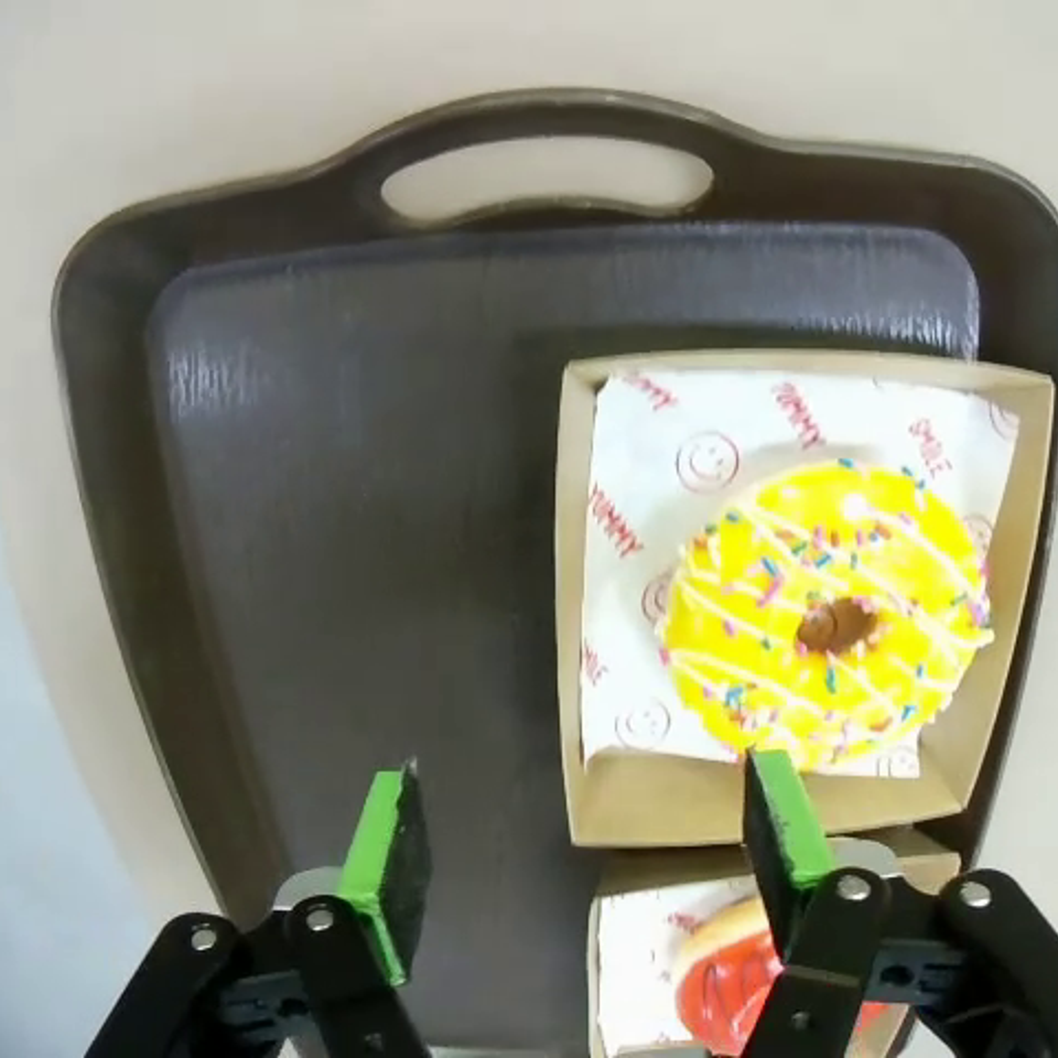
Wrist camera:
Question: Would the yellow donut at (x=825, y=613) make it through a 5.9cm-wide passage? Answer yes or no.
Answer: No.

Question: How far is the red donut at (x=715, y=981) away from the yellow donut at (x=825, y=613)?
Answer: 15.4cm.

